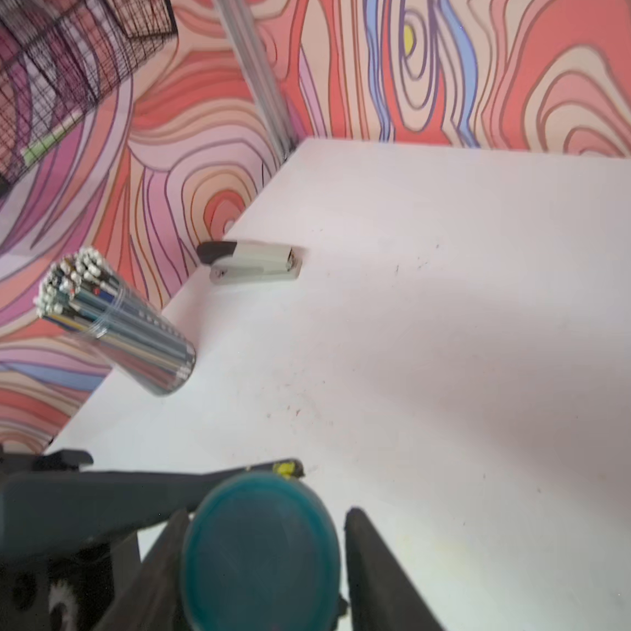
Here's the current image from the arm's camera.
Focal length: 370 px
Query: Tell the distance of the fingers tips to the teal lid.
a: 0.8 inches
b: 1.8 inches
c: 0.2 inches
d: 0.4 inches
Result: a
